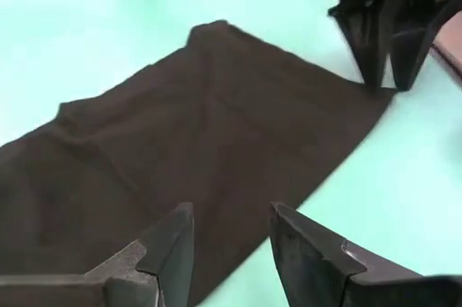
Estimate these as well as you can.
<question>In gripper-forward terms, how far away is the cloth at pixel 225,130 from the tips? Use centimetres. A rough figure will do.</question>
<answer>18</answer>
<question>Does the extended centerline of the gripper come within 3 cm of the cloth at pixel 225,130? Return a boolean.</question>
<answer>True</answer>
